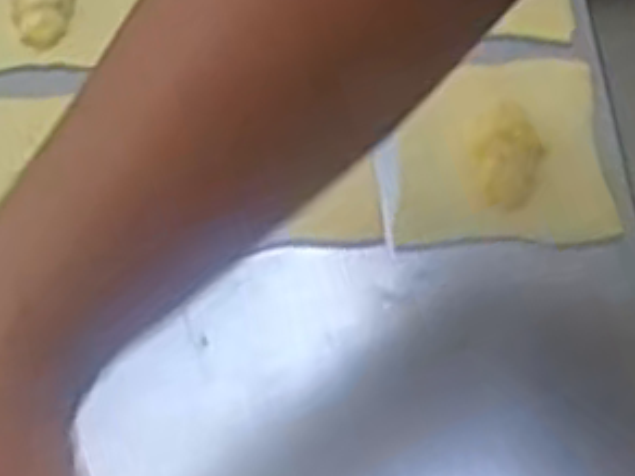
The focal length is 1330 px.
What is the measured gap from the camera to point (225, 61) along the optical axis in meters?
0.407

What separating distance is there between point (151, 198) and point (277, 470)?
0.216 metres

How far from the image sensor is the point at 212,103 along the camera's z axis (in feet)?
1.329

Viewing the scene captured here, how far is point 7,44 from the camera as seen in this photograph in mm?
690

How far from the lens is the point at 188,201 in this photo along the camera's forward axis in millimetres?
406

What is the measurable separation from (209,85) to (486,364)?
0.257 metres

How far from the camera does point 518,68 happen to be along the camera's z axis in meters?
0.653

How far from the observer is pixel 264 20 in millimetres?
410

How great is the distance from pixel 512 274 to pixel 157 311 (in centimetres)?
24.8

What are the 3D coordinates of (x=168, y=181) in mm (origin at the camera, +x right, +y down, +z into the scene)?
(-45, -17, 399)

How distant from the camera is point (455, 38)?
46.2 cm

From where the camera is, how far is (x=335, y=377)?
0.593 meters

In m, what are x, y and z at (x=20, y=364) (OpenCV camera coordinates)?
(-0.079, 0.033, 0.362)

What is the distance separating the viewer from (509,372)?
0.612 metres

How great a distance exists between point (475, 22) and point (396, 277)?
0.168 m

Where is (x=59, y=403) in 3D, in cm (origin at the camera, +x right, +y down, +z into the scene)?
(-7.0, 4.5, 37.1)
